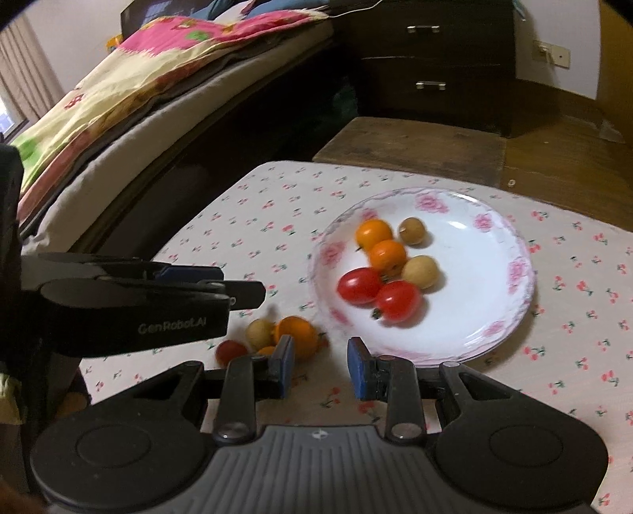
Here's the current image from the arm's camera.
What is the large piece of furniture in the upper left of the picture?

It is a bed with a colourful cover.

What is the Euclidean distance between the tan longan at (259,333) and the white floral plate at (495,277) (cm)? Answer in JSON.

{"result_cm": 20.0}

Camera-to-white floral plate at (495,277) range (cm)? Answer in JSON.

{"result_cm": 21.7}

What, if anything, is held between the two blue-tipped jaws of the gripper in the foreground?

Nothing is held.

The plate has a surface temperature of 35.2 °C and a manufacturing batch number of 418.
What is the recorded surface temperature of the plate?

35.2 °C

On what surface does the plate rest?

The plate rests on a table surface covered with a white floral pattern.

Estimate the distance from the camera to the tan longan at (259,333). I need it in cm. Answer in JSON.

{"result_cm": 22.9}

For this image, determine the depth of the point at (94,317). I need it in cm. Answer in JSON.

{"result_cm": 7.8}

